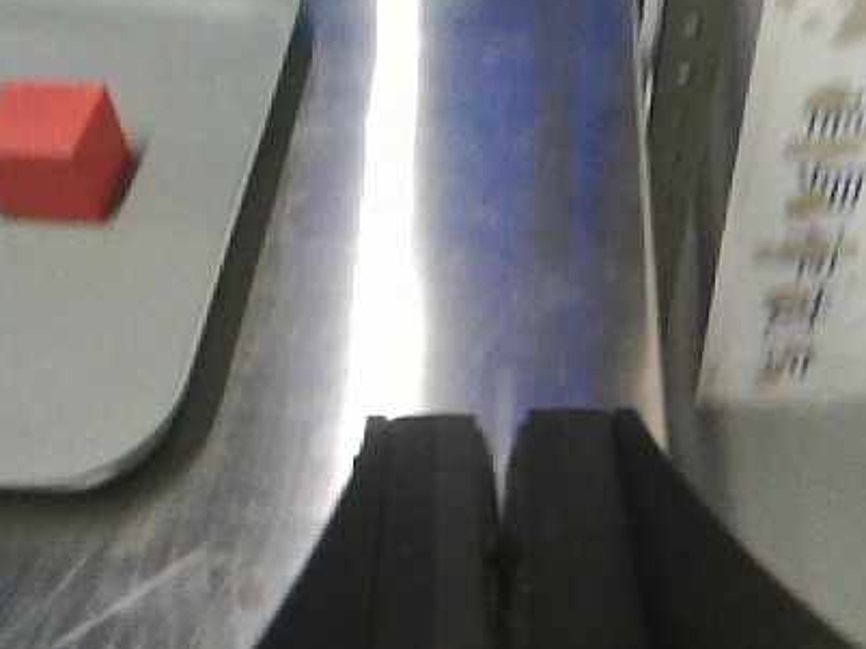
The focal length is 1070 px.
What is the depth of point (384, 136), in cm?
39.4
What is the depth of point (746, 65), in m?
0.900
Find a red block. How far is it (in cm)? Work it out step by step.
Pixel: (48, 145)
Edges: (49, 80), (49, 216)
Span in the image = 216 - 80 = 136 px
True span ≈ 4.5 cm
Distance from the camera = focal length × true span / span in the image = 1070 × 4.5 / 136 = 35.4 cm
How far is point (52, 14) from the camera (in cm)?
43.8
